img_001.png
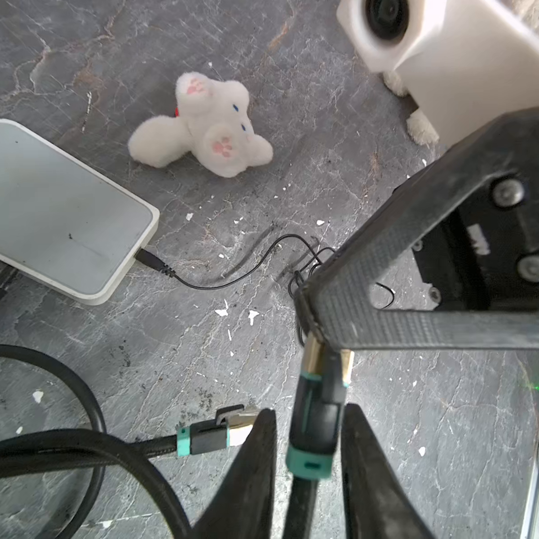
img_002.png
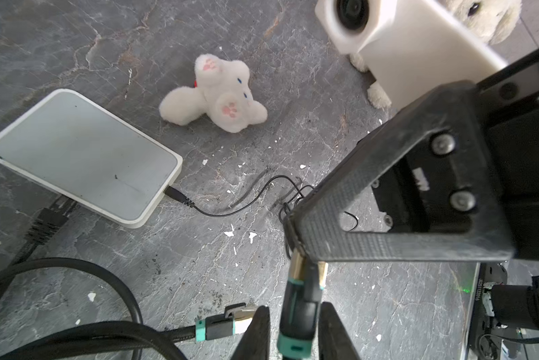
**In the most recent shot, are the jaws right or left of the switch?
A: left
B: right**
B

